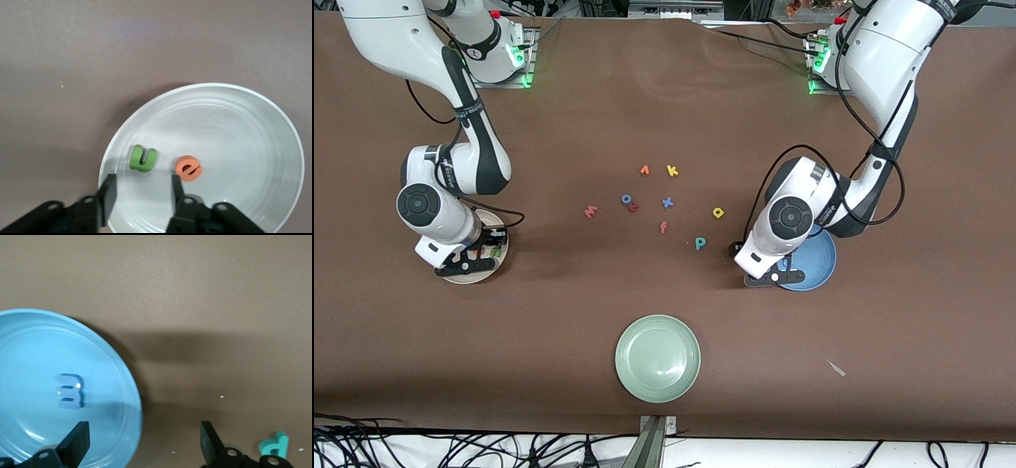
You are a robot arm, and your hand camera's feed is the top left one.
Along the approach axis, how far is the beige plate @ (234, 126) ahead of the jaws?
Around 1.1 in
left or right of the jaws: the beige plate @ (234, 126)
Right
